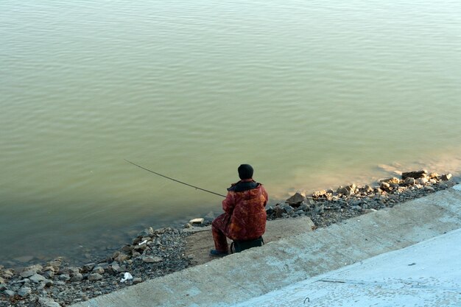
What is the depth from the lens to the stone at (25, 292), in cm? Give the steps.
Edges: (17, 291), (31, 291)
Physical size across the view ≈ 12.4 cm
Size in the image = 31 − 17 = 14 px
Focal length ≈ 690 px
Distance from the camera = focal length × physical size / size in the image = 690 × 12.4 / 14 = 611.1 cm
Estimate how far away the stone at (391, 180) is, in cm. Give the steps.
Edges: (380, 180), (399, 180)
Physical size across the view ≈ 26.1 cm
Size in the image = 399 − 380 = 19 px
Distance from the camera = focal length × physical size / size in the image = 690 × 26.1 / 19 = 947.8 cm
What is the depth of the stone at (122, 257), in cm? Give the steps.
Edges: (113, 256), (129, 257)
Physical size across the view ≈ 17.1 cm
Size in the image = √((129 − 113)² + (257 − 256)²) = 16 px
Distance from the camera = focal length × physical size / size in the image = 690 × 17.1 / 16 = 737.4 cm
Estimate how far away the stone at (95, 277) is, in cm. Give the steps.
Edges: (87, 277), (102, 276)
Physical size across the view ≈ 14.6 cm
Size in the image = √((102 − 87)² + (277 − 276)²) = 15 px
Distance from the camera = focal length × physical size / size in the image = 690 × 14.6 / 15 = 671.6 cm
